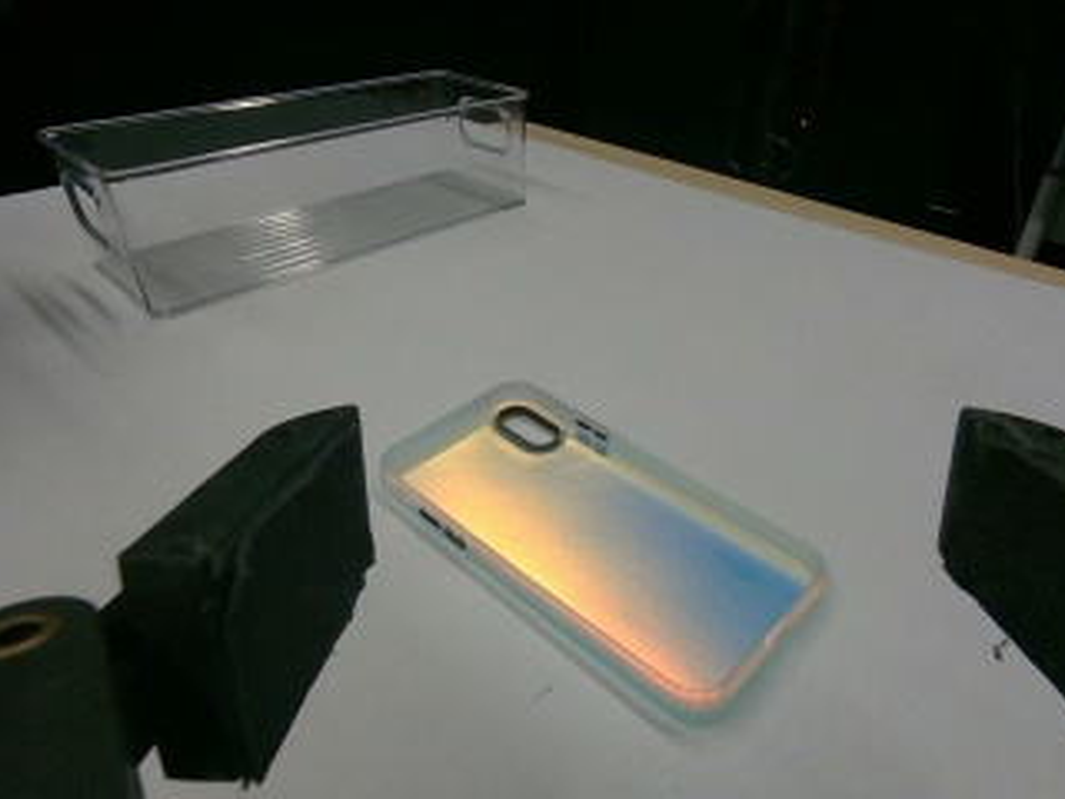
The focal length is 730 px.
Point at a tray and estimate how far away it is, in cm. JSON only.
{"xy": [237, 191], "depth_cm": 36.0}
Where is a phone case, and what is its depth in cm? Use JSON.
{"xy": [663, 584], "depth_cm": 22.6}
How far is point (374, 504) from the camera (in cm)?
25.3
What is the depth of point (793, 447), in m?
0.285
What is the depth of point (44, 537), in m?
0.235
